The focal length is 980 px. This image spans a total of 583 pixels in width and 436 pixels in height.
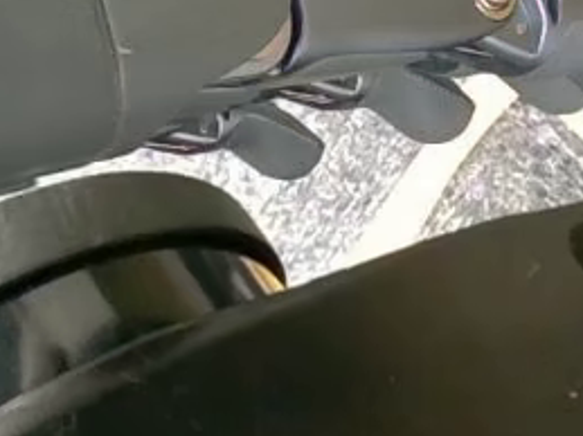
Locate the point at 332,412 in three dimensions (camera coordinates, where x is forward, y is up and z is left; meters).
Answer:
(0.172, -0.035, -0.007)

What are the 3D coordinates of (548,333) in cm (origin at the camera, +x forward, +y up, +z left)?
(19.8, -2.4, -5.4)

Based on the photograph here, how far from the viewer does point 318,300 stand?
187 mm

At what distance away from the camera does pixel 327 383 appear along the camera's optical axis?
17.6 cm

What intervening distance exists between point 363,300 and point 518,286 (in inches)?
1.47

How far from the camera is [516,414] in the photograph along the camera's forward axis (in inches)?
7.16

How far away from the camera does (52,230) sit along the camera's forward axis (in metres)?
0.19

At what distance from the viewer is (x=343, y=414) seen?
0.17 meters

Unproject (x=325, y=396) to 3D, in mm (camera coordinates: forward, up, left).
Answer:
(174, -32, -6)

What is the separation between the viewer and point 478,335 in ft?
0.63

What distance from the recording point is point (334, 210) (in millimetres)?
782

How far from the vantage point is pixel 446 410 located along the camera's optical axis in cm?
17.8

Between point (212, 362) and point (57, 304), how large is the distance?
0.03m

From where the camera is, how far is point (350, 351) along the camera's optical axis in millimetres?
181
